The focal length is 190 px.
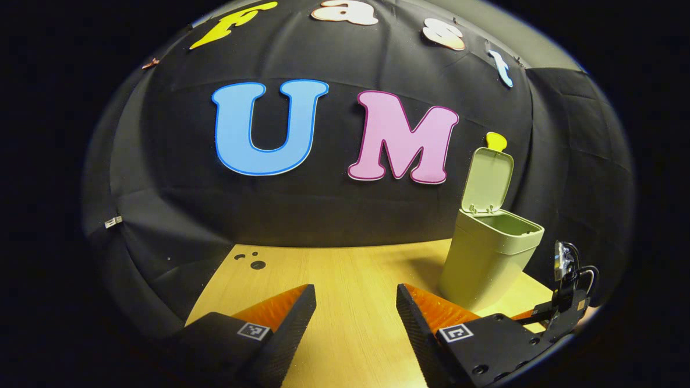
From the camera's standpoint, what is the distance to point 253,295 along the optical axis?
38.7cm

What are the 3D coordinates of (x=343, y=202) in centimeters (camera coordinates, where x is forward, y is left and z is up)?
(57.8, 0.6, -3.0)

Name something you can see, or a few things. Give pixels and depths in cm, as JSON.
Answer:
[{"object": "open bin", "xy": [487, 258], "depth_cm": 29.1}]

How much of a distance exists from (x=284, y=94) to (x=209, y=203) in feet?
1.450

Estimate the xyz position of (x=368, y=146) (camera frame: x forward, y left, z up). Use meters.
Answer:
(0.505, -0.064, 0.152)

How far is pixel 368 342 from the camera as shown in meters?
0.266

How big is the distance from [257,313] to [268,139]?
460 millimetres

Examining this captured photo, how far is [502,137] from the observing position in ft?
1.850

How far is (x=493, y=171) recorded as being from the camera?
1.310 feet

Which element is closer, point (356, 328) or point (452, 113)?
point (356, 328)

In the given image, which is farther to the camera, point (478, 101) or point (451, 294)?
point (478, 101)

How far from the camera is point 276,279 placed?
18.48 inches

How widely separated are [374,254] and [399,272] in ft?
0.441

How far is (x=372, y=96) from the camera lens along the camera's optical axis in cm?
45.4

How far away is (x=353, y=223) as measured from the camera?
61.3 centimetres

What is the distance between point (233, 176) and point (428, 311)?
1.850 ft

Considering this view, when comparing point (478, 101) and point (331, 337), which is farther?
point (478, 101)

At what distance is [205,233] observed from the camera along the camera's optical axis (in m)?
0.532
